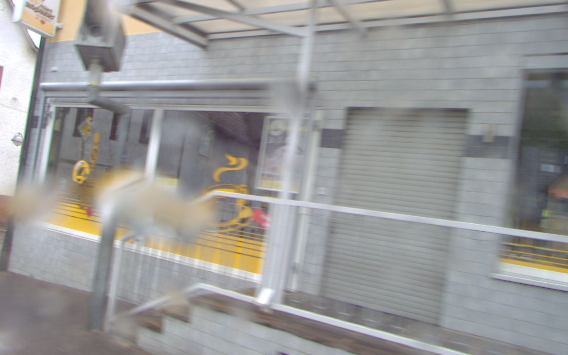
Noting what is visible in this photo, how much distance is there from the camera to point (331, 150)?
16.1 ft

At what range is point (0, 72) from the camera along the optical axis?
54.3 feet

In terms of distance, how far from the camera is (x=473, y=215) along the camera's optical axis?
4.22 meters

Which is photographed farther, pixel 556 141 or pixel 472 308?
pixel 556 141

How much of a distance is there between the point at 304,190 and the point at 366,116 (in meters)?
1.03

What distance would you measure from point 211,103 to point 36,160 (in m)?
3.45

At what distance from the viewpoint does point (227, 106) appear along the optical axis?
5581 mm

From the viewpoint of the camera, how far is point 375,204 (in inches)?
186

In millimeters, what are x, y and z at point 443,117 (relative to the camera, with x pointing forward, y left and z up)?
(4548, -1601, 575)

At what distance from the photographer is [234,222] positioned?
8561mm

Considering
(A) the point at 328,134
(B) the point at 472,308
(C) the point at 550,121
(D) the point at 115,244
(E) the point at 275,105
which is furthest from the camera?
(C) the point at 550,121

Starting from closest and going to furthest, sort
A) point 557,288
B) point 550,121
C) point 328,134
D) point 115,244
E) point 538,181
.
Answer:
point 557,288 < point 115,244 < point 328,134 < point 550,121 < point 538,181

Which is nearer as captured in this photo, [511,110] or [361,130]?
[511,110]

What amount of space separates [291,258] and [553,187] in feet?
22.6

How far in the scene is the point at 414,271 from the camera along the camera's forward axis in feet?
14.6

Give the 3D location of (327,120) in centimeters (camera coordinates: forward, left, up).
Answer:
(499, -48, 61)

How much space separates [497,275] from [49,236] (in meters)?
6.31

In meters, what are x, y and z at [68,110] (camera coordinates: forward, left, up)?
(7.36, 3.72, 1.12)

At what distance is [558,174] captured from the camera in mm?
8365

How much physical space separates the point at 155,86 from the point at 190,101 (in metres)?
0.52

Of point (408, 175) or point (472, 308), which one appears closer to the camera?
point (472, 308)

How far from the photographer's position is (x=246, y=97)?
5.28 metres

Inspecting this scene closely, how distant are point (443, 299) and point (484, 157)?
136 cm
